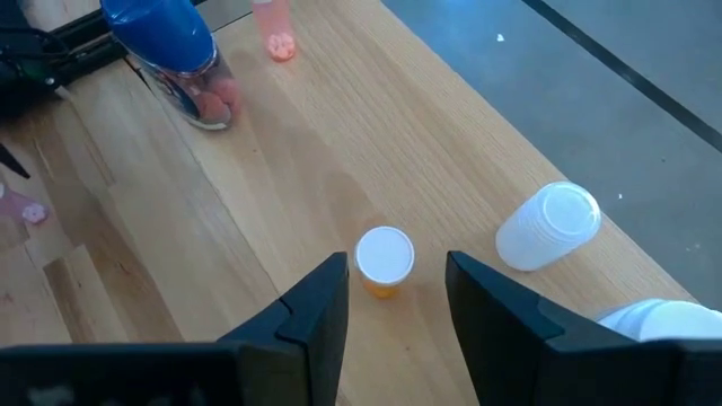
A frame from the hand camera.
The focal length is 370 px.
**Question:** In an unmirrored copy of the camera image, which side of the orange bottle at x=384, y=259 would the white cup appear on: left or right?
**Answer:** right

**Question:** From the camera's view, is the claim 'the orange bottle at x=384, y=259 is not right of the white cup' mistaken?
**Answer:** no

